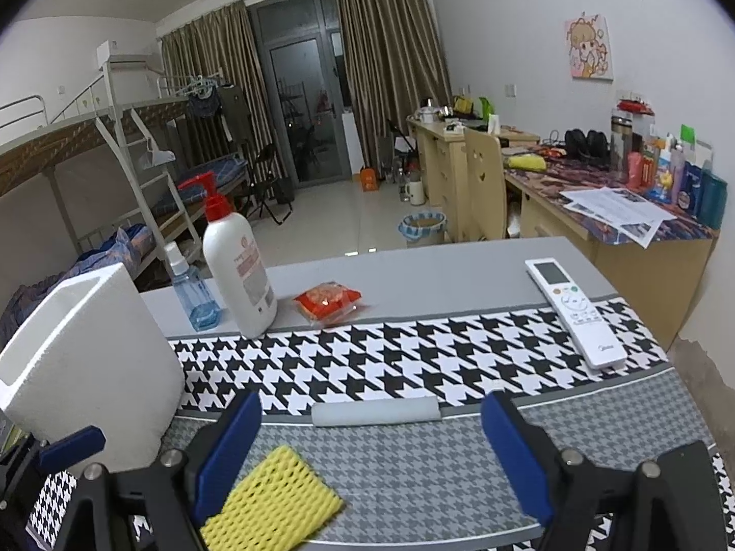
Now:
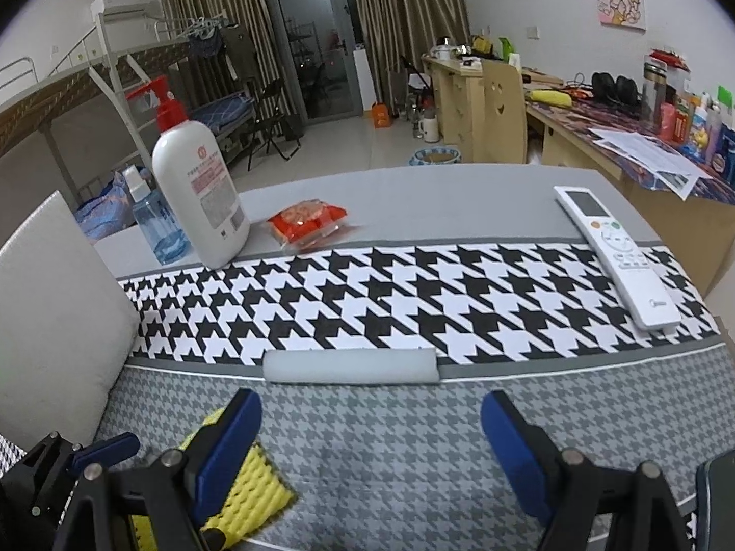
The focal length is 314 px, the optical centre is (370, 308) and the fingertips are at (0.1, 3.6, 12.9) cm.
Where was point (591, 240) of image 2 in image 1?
[553, 304]
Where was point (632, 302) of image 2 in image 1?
[584, 350]
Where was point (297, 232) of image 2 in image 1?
[323, 311]
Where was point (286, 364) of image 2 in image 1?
[327, 413]
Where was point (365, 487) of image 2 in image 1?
[396, 492]
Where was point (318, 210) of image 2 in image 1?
[339, 293]
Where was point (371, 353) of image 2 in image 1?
[391, 402]
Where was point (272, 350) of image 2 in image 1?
[314, 404]
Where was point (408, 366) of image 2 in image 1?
[418, 409]
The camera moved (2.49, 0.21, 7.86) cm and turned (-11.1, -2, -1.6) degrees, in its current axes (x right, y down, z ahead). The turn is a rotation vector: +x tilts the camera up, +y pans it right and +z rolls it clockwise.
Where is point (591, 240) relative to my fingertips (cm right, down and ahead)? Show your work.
In image 1: (553, 304)
Lens distortion: too large to triangulate
Depth ≈ 21.9 cm
Right of the camera ≈ 19.2 cm
Down from the camera ≈ -5.9 cm
From the fingertips = (right, down, depth) − fingertips = (19.2, -5.9, 21.9) − (0.1, 3.6, 12.9) = (19.1, -9.5, 9.0) cm
Would closing now pinch that exact spot? no
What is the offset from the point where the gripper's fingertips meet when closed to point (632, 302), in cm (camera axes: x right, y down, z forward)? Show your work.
In image 1: (584, 350)
Lens distortion: too large to triangulate
Depth ≈ 16.6 cm
Right of the camera ≈ 18.8 cm
Down from the camera ≈ -0.4 cm
From the fingertips = (right, down, depth) − fingertips = (18.8, -0.4, 16.6) − (0.1, 3.6, 12.9) = (18.7, -4.0, 3.7) cm
Would closing now pinch that exact spot? no
